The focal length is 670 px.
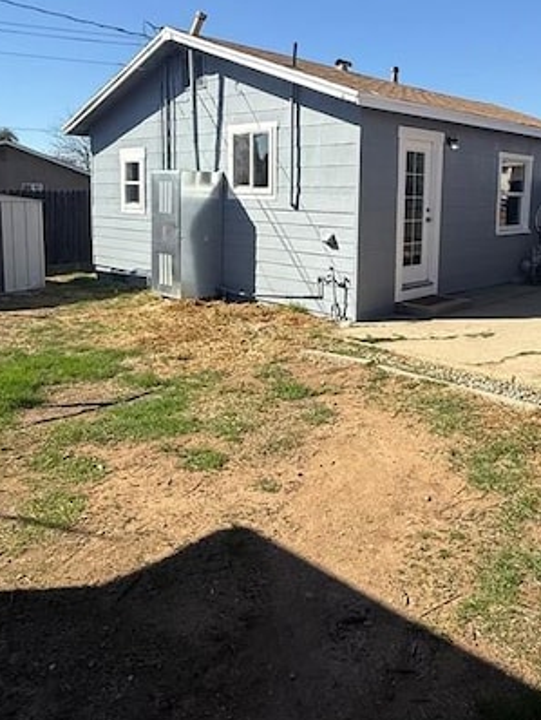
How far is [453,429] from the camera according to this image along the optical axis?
4885 mm

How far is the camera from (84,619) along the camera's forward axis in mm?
3002

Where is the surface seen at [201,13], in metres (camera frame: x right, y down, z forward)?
(-1.12, -5.63, 10.20)

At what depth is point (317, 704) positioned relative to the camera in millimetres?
2494

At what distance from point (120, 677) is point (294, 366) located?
441 centimetres

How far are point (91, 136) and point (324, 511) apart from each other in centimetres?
1163

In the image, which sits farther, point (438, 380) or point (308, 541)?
point (438, 380)

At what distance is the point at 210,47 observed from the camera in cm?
979

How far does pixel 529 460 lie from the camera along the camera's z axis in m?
4.32

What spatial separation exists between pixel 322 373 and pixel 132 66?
7.64 metres

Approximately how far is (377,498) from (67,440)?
7.51 ft

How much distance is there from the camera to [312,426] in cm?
511

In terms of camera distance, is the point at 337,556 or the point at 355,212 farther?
the point at 355,212

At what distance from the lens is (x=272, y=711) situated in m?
2.48

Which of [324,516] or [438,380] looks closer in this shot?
[324,516]

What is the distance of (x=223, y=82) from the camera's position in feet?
32.8

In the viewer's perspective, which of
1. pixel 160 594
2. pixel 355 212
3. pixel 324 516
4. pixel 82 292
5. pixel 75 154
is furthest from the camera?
pixel 75 154

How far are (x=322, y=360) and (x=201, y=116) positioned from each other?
5579 millimetres

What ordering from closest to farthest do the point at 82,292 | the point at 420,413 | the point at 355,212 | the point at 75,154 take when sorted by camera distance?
the point at 420,413 → the point at 355,212 → the point at 82,292 → the point at 75,154

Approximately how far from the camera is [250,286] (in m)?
10.3

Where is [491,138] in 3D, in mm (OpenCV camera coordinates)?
(3761, -3789, 10678)

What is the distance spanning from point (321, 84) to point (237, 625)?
7.05 metres

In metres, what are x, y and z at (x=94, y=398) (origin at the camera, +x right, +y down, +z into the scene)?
(-1.48, 0.28, 5.96)
